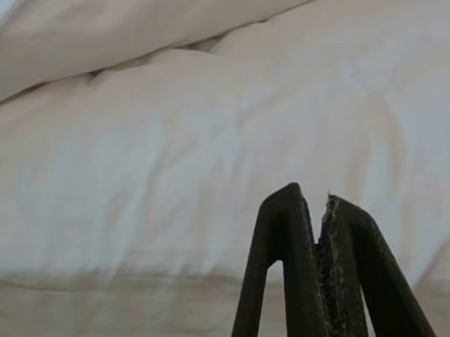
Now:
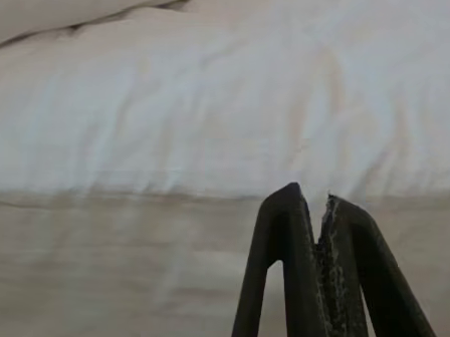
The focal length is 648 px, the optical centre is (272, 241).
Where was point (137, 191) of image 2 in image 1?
[171, 272]
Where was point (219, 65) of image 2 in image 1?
[260, 121]
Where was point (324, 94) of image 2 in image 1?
[383, 155]
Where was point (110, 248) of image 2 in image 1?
[139, 334]
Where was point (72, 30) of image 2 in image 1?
[92, 77]
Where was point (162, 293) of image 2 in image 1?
out of view
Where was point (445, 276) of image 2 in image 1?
out of view
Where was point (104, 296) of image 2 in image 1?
out of view
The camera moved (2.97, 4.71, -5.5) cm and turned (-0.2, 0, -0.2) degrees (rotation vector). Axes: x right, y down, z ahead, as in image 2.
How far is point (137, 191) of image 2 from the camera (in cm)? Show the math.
Match in image 1: (171, 272)
Lens distortion: small
Corrected for the turn = (171, 272) rotated by (0.2, 0, 0.2) degrees = (171, 269)
Parallax in y = 269 − 191 = 78 px
Pixels from centre = 269 − 241 = 28 px
Depth = (focal length × move down − pixels from centre × move ahead) / parallax = (648 × 4.71 − 28 × (-5.5)) / 78 = (3052.08 − (-154)) / 78 = 3206.08 / 78 = 41.1 cm
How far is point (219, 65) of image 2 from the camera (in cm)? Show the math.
Match in image 1: (260, 121)
Lens distortion: small
Corrected for the turn = (260, 121) rotated by (0.2, 0, 0.2) degrees = (260, 119)
Parallax in y = 119 − 65 = 54 px
Pixels from centre = 119 − 241 = -122 px
Depth = (focal length × move down − pixels from centre × move ahead) / parallax = (648 × 4.71 − (-122) × (-5.5)) / 54 = (3052.08 − 671) / 54 = 2381.08 / 54 = 44.1 cm
